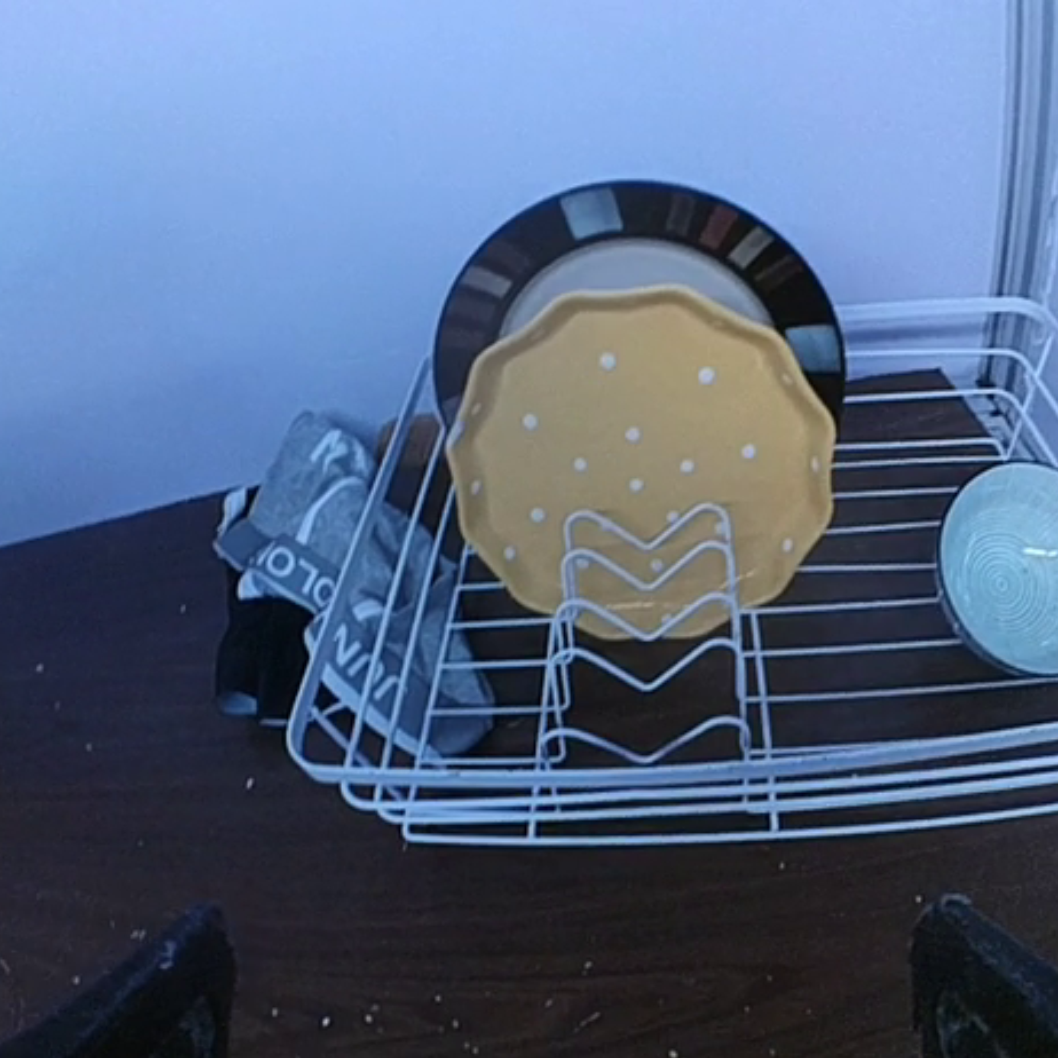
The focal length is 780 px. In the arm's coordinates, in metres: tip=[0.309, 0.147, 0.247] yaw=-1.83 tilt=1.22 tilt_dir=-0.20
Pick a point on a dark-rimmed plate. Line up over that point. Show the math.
Dark-rimmed plate: at (598, 230)
Spot straight below the gripper: below the image
Gap right in the image ~ 0.012 m
Gap up in the image ~ 0.345 m
Image right, in the arm's axes = (cos(yaw), sin(yaw)) = (cos(-1.83), sin(-1.83)) = (-0.256, -0.967)
Image up, in the arm's axes = (-sin(yaw), cos(yaw)) = (0.967, -0.256)
Move = gap right * image right + gap up * image up = 0.012 * (-0.256, -0.967) + 0.345 * (0.967, -0.256) = (0.331, -0.100) m
Target = tip + move = (0.309, 0.147) + (0.331, -0.100) = (0.640, 0.047) m
Distance to move = sqrt(0.331**2 + (-0.100)**2) = 0.346 m
Lined up already (within 0.02 m)? 0.346 >= 0.02, so no
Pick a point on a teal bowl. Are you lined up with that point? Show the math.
Teal bowl: at (1033, 569)
Spot straight below the gripper: below the image
Gap right in the image ~ 0.217 m
Gap up in the image ~ 0.221 m
Image right, in the arm's axes = (cos(yaw), sin(yaw)) = (cos(-1.83), sin(-1.83)) = (-0.256, -0.967)
Image up, in the arm's axes = (-sin(yaw), cos(yaw)) = (0.967, -0.256)
Move = gap right * image right + gap up * image up = 0.217 * (-0.256, -0.967) + 0.221 * (0.967, -0.256) = (0.158, -0.266) m
Target = tip + move = (0.309, 0.147) + (0.158, -0.266) = (0.467, -0.119) m
Distance to move = sqrt(0.158**2 + (-0.266)**2) = 0.309 m
Lined up (within 0.02 m)? 0.309 >= 0.02, so no
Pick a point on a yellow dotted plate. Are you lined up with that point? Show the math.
Yellow dotted plate: at (640, 459)
Spot straight below the gripper: below the image
Gap right in the image ~ 0.015 m
Gap up in the image ~ 0.284 m
Image right, in the arm's axes = (cos(yaw), sin(yaw)) = (cos(-1.83), sin(-1.83)) = (-0.256, -0.967)
Image up, in the arm's axes = (-sin(yaw), cos(yaw)) = (0.967, -0.256)
Move = gap right * image right + gap up * image up = 0.015 * (-0.256, -0.967) + 0.284 * (0.967, -0.256) = (0.271, -0.087) m
Target = tip + move = (0.309, 0.147) + (0.271, -0.087) = (0.580, 0.060) m
Distance to move = sqrt(0.271**2 + (-0.087)**2) = 0.285 m
Lined up (within 0.02 m)? 0.285 >= 0.02, so no
